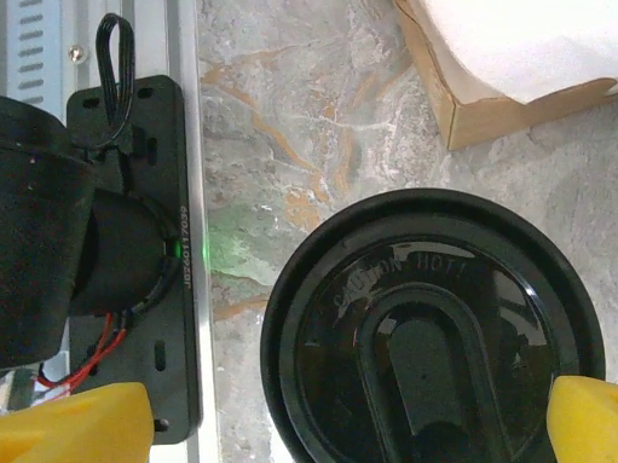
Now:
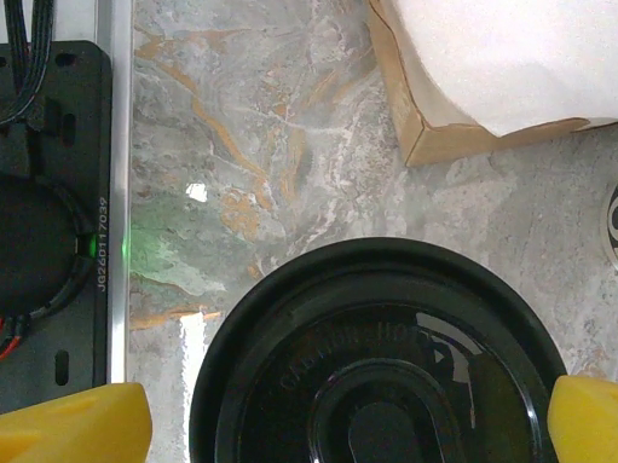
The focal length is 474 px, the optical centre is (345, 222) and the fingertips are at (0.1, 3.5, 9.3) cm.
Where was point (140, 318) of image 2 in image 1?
[222, 309]
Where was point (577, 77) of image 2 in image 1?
[603, 43]
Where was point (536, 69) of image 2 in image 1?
[561, 41]
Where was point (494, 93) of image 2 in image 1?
[520, 68]
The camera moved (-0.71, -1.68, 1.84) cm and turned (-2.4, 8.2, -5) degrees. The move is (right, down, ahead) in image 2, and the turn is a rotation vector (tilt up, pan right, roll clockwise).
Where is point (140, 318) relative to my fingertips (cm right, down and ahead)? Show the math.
Same point in image 1: (222, 309)
Lens distortion: small
Without the rotation = (222, 309) rotated by (2.4, -8.2, 5) degrees = (141, 278)
Shift in y = 278 − 318 = -40 px
Pixels from centre = 278 − 222 = 56 px
Depth = (focal length × move down − pixels from centre × move ahead) / shift = (474 × (-1.68) − 56 × 1.84) / (-40) = (-796.32 − 103.04) / (-40) = -899.36 / (-40) = 22.5 cm
Right of the camera = (x − centre x) × depth / focal length = (140 − 345) × 22.5 / 474 = -9.7 cm
Down from the camera = (y − centre y) × depth / focal length = (318 − 222) × 22.5 / 474 = 4.6 cm
From the fingertips = (right, down, depth) − fingertips = (-9.7, 4.6, 22.5) − (0.1, 3.5, 9.3) = (-9.8, 1.1, 13.2) cm
Between the fingers? no
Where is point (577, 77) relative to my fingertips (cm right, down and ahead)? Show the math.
Same point in image 1: (603, 43)
Lens distortion: small
Without the rotation = (603, 43) rotated by (2.4, -8.2, 5) degrees = (538, 52)
Shift in x = 538 − 577 = -39 px
Pixels from centre = 538 − 345 = 193 px
Depth = (focal length × move right − pixels from centre × move ahead) / shift = (474 × (-0.71) − 193 × 1.84) / (-39) = (-336.54 − 355.12) / (-39) = -691.66 / (-39) = 17.7 cm
Right of the camera ≈ 8.8 cm
Down from the camera ≈ -5.5 cm
From the fingertips = (right, down, depth) − fingertips = (8.8, -5.5, 17.7) − (0.1, 3.5, 9.3) = (8.7, -9.0, 8.4) cm
Between the fingers? no
